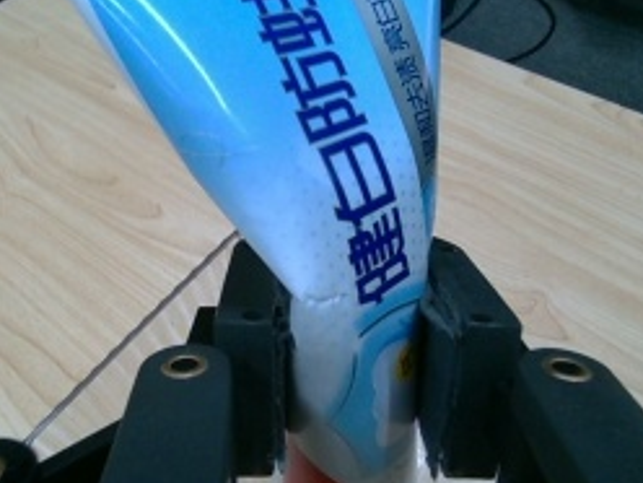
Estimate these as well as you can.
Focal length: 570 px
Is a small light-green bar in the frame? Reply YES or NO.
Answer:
NO
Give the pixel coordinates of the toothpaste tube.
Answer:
(320, 144)
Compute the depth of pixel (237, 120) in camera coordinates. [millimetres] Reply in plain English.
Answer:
Pixel (237, 120) is at a depth of 72 millimetres.
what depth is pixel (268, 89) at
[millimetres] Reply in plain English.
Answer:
Seen from the camera, pixel (268, 89) lies at a depth of 73 millimetres.
